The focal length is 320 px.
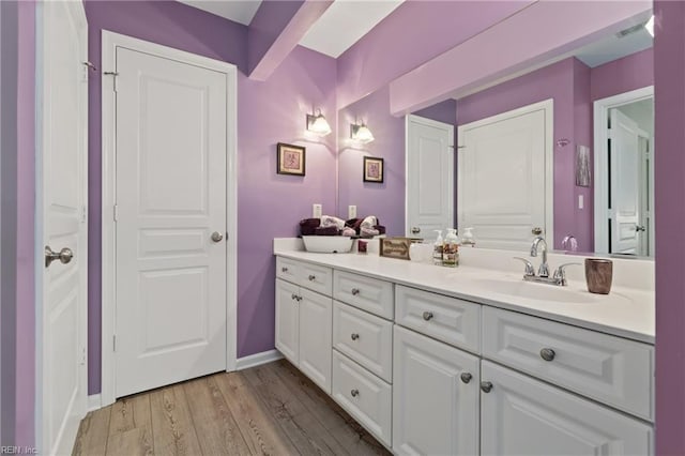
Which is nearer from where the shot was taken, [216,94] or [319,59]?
[216,94]

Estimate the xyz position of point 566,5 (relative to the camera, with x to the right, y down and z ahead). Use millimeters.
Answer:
(883, -874, 1266)

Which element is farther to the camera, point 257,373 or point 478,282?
point 257,373

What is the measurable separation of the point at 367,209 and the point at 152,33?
1746 mm

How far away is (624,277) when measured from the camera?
1.14m

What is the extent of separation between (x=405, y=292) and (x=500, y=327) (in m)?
0.38

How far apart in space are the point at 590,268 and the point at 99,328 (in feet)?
7.70

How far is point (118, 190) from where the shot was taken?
6.03 ft

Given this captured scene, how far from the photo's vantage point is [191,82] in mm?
2055

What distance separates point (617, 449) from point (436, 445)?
55 centimetres

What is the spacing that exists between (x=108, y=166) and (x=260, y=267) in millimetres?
1084

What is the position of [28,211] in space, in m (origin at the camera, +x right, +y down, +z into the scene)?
(-0.82, -0.04, 0.84)

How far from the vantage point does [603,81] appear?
3.98ft

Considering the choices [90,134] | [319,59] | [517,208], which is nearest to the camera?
[517,208]

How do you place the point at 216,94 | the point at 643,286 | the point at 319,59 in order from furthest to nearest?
1. the point at 319,59
2. the point at 216,94
3. the point at 643,286

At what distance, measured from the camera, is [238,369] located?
2207mm

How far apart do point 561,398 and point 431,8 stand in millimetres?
1905

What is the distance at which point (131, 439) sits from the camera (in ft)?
5.01

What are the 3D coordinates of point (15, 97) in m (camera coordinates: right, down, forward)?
(-0.77, -0.31, 0.76)

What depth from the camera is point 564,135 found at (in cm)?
131

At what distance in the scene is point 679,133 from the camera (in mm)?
441

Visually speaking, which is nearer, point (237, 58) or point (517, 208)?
point (517, 208)

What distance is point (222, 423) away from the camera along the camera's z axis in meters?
1.64
